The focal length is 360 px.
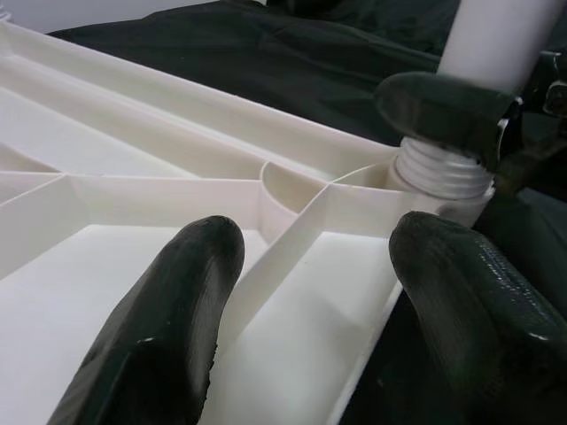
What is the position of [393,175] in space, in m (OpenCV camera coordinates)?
(0.053, -0.018, 0.181)

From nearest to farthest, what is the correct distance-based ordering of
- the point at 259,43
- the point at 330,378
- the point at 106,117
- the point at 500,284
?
the point at 500,284
the point at 330,378
the point at 106,117
the point at 259,43

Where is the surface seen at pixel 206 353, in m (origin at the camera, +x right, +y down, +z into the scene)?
(-0.016, 0.029, 0.072)

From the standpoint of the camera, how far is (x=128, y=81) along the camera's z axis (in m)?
0.263

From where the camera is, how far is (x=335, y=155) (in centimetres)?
20.5

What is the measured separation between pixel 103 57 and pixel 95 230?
0.157 metres

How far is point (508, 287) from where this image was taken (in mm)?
62

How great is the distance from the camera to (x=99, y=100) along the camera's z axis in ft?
0.890

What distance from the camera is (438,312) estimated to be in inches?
2.86

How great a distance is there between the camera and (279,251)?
14.6 centimetres

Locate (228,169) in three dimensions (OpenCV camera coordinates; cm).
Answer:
(-3.7, -2.6, 22.5)

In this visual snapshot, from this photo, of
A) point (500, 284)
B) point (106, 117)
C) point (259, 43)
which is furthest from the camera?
point (259, 43)

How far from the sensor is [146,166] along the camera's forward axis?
234 mm

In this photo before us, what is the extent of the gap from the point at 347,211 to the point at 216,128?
114 mm

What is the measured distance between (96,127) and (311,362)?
0.236 m

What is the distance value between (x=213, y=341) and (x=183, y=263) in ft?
0.067

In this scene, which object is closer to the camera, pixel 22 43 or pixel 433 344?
pixel 433 344

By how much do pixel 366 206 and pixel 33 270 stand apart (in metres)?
0.156

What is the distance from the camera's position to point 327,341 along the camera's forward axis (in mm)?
135

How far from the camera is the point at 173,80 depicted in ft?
0.788

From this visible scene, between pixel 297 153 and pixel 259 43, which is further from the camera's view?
pixel 259 43

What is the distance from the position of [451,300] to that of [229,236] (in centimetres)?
5.3

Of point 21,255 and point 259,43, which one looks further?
point 259,43
